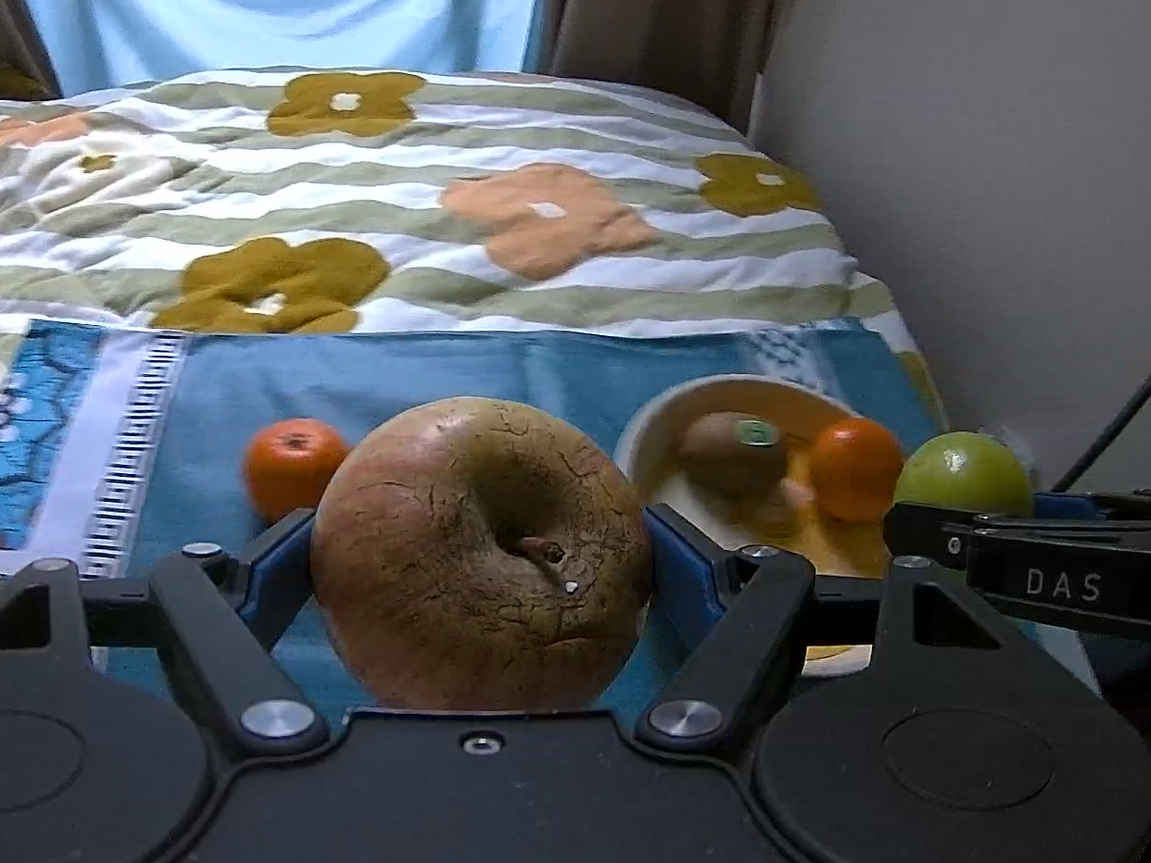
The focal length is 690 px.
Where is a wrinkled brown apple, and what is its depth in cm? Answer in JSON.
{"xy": [481, 563], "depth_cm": 11.3}
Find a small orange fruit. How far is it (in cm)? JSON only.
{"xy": [856, 458], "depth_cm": 34.1}
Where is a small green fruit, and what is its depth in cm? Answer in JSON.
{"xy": [965, 471], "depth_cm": 17.3}
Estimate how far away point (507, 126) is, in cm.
111.3
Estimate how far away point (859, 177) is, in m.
1.104
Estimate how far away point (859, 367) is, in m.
0.469
